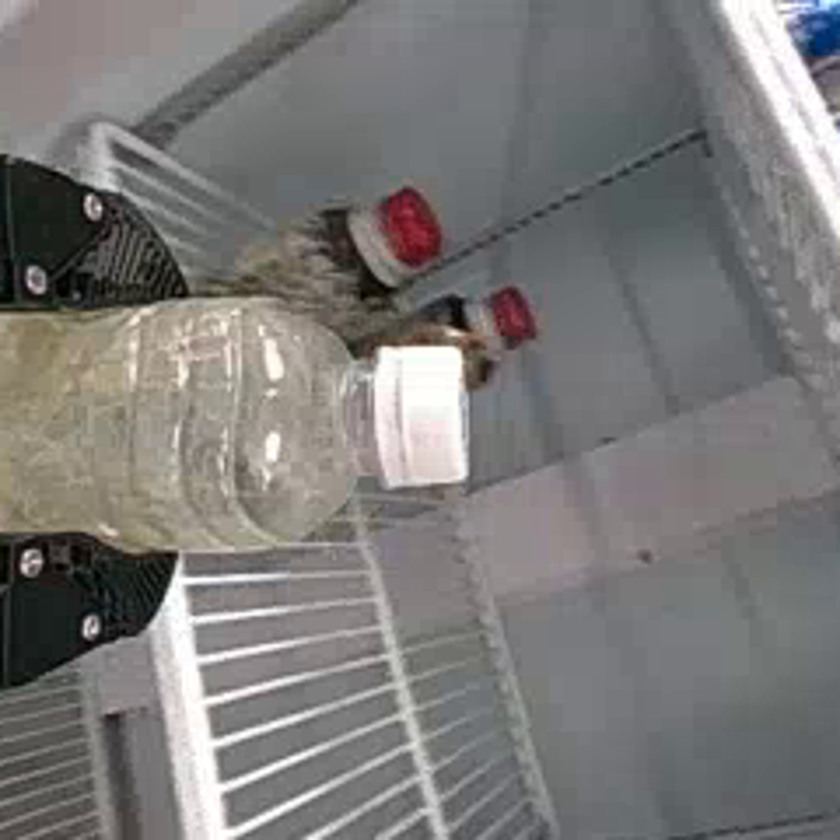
Q1. The white cap at (418, 372) — real length? Answer in a sentence.
A1. Measured end to end, the white cap at (418, 372) is approximately 0.029 m.

Q2. Would a 0.04 m slot accommodate the white cap at (418, 372) widthwise?
A2. Yes

Q3. Tell me how far into the scene the bottle at (166, 428) sits, measured from the camera. Answer in a sentence.
A3. The depth of the bottle at (166, 428) is 0.142 m.

